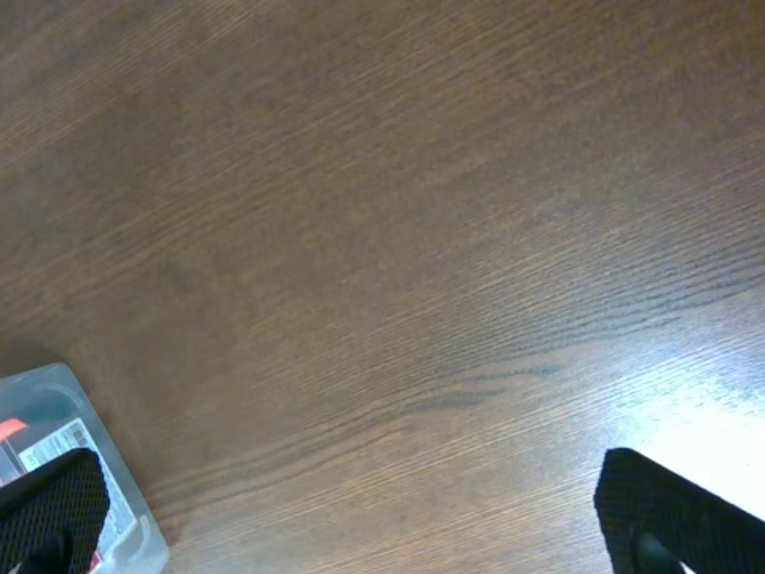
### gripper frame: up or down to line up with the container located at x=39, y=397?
In the gripper's own frame, the vertical direction toward the container located at x=39, y=397 is down.

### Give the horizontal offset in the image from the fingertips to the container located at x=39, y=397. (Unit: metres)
Centering the tool tip on the container located at x=39, y=397 calls for a sideways translation of 0.189 metres to the left.

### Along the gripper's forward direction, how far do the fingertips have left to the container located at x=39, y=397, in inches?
The axial distance from the jaws to the container located at x=39, y=397 is 7.3 inches.

